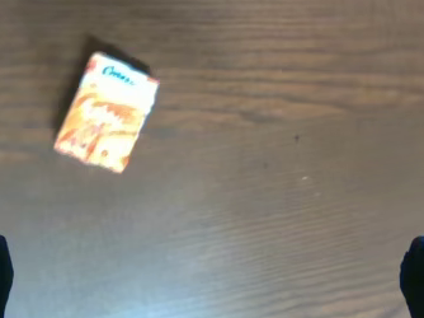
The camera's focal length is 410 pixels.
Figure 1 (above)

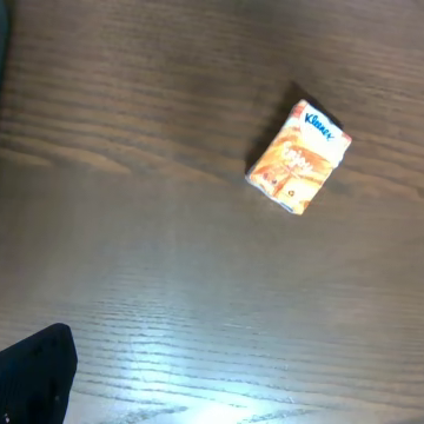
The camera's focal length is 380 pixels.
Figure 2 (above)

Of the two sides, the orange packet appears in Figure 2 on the right.
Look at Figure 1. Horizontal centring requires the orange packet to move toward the right.
